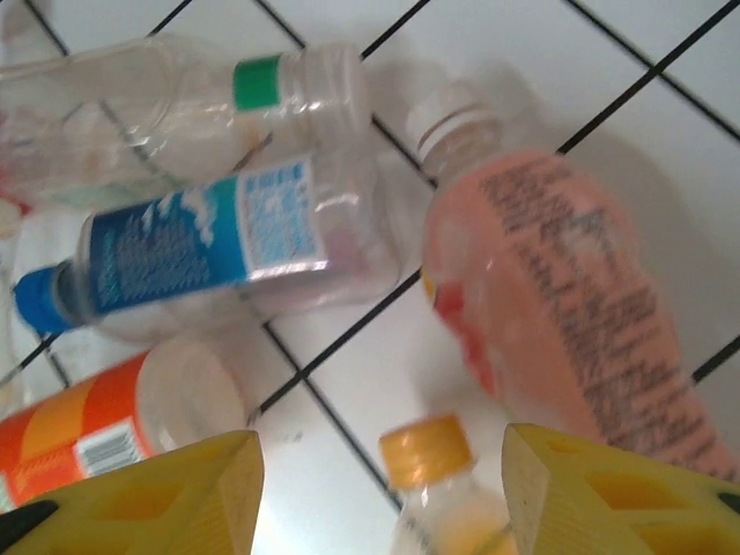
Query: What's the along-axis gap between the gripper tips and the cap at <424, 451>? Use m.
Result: 0.040m in the pointing direction.
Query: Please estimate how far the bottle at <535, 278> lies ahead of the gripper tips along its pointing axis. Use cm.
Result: The bottle at <535, 278> is 4.5cm ahead.
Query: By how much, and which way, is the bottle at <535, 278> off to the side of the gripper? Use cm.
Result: Just about 4.4cm to the right.
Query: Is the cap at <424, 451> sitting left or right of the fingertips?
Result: For the cap at <424, 451>, it's right.
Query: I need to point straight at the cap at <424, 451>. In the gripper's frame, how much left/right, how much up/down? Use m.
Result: Move 0.016m to the right and 0.043m down.
